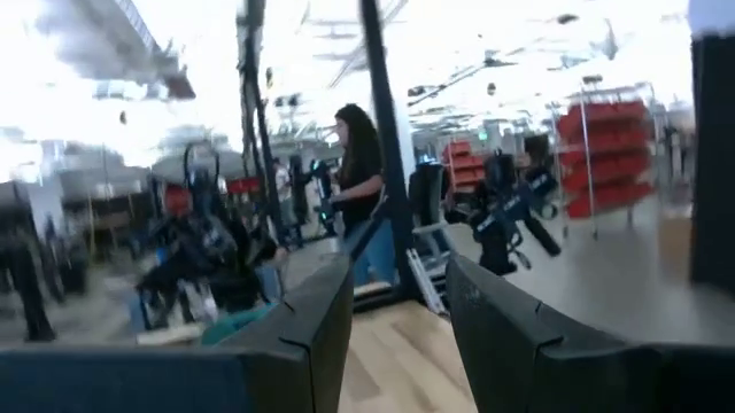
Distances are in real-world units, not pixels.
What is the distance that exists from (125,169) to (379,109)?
4253mm

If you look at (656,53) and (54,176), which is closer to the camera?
(54,176)

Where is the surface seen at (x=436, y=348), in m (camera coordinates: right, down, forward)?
(0.106, 0.220, 0.588)

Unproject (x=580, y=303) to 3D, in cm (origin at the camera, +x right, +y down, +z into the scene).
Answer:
(148.8, 66.3, 260.9)

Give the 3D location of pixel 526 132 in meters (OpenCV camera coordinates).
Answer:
(1.967, -0.971, 4.657)

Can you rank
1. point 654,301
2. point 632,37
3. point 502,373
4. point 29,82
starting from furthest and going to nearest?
1. point 632,37
2. point 29,82
3. point 654,301
4. point 502,373

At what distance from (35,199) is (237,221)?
15.328ft

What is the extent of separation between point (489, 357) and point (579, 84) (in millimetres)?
5309

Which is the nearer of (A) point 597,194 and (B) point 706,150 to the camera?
(B) point 706,150

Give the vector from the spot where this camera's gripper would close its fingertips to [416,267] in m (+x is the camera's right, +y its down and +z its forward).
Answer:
(0.089, 0.106, 0.692)

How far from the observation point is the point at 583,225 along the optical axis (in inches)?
185.67

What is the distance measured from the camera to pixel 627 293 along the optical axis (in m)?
2.640

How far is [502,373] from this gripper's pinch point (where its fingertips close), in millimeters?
42

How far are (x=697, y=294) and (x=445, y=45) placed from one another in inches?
138.41

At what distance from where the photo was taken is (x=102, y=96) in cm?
391.4

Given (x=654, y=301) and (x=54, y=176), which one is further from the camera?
(x=54, y=176)

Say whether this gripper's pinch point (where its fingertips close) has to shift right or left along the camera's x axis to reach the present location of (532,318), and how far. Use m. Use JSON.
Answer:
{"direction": "right", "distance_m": 0.020}

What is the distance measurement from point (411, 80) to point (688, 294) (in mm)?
3461

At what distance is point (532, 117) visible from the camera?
4.617m

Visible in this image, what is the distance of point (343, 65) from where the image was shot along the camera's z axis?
14.306 ft

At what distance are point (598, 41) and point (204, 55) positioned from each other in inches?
176.20

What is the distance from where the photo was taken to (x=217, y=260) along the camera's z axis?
2.037 feet

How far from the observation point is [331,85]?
14.319 ft

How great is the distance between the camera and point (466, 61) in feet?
14.933

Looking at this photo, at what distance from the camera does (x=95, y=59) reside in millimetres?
3676

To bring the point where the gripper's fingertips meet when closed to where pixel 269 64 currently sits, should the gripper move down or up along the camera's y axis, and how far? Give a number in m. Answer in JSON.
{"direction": "up", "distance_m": 1.680}

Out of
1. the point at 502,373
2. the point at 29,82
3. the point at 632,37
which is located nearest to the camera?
the point at 502,373
